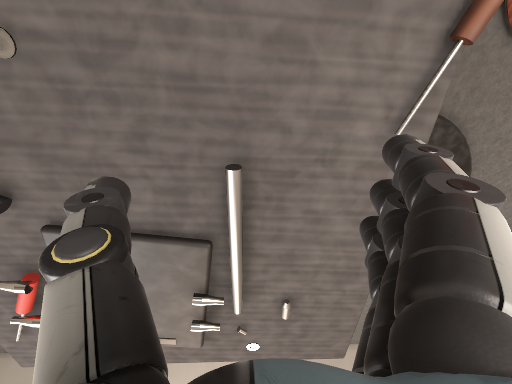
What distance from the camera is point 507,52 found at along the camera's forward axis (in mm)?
1013

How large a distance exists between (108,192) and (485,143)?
5.504 feet

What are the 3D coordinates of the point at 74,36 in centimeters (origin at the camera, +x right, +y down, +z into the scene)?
(-23.7, -20.3, 31.0)

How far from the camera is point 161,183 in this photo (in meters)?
0.420

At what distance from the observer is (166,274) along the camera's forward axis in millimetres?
501

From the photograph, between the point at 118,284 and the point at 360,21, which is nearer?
the point at 118,284

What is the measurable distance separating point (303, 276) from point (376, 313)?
0.496 m

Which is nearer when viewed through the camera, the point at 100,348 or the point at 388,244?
the point at 100,348

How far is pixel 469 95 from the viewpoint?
1.095 metres

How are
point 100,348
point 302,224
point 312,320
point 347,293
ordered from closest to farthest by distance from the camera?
point 100,348
point 302,224
point 347,293
point 312,320

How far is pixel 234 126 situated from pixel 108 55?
192mm

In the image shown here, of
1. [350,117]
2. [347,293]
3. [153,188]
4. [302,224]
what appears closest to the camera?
[350,117]

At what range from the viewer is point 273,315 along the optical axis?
62.0 centimetres

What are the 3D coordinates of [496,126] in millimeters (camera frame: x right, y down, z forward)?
(1188, -324, 1172)

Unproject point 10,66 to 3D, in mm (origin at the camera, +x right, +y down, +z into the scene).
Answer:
(-335, -171, 324)

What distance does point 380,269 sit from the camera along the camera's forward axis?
0.132 meters

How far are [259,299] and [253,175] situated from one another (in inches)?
13.36

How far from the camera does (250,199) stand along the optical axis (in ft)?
1.451

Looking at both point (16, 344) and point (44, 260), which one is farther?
point (16, 344)

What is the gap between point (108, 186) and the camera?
0.456 ft

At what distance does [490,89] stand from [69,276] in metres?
1.596

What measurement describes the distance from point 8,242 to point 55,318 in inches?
23.51

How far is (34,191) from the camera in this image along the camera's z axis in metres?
0.419
